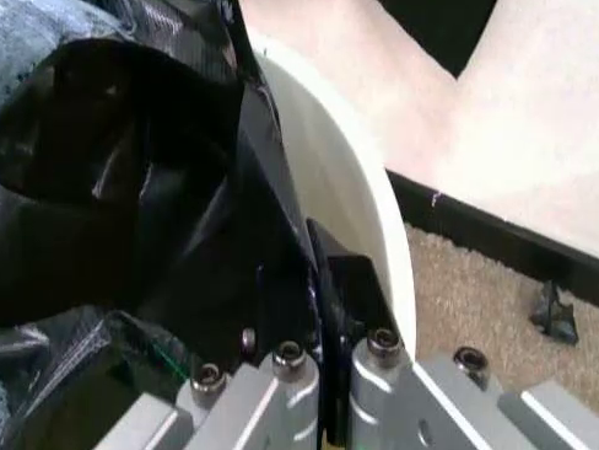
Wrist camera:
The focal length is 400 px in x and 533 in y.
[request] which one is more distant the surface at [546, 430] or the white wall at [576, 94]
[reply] the white wall at [576, 94]
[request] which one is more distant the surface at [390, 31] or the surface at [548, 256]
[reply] the surface at [548, 256]
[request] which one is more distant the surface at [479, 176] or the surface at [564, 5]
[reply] the surface at [479, 176]
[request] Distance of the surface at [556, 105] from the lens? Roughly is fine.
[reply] ~381 millimeters
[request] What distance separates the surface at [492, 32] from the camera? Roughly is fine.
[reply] ~362 millimeters
